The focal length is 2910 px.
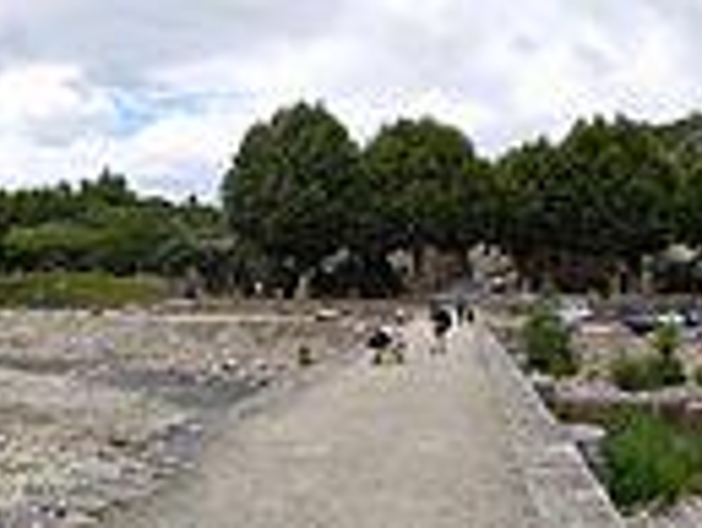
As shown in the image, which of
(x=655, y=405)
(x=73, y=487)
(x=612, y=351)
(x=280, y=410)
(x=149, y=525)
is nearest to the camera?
(x=149, y=525)

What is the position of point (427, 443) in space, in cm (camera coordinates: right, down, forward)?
(88, 205, 3342)

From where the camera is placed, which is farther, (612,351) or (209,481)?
(612,351)

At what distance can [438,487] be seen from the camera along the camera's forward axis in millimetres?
27747

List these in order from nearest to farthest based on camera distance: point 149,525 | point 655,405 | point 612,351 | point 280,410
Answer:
point 149,525 → point 280,410 → point 655,405 → point 612,351

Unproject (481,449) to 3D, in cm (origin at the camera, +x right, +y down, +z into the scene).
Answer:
(146, 207, 3253)

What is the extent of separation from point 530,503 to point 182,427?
13433mm

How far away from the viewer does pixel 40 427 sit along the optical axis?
1686 inches

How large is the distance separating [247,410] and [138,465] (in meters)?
7.63

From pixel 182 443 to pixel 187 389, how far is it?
21.9m

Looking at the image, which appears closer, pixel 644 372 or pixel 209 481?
pixel 209 481

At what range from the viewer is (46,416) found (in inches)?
1830

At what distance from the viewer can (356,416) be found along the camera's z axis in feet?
127

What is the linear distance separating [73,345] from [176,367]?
13738 mm

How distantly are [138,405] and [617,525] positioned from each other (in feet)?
86.2

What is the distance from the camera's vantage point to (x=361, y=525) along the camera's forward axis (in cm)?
2410

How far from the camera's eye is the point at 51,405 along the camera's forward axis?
50.5 m

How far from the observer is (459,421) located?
37352mm

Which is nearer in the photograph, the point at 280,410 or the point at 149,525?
the point at 149,525

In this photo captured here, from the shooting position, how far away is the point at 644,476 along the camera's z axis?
30797mm

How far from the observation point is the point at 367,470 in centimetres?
2952

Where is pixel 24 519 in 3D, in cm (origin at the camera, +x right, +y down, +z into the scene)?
(-280, 221, 2566)

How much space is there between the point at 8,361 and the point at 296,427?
124ft
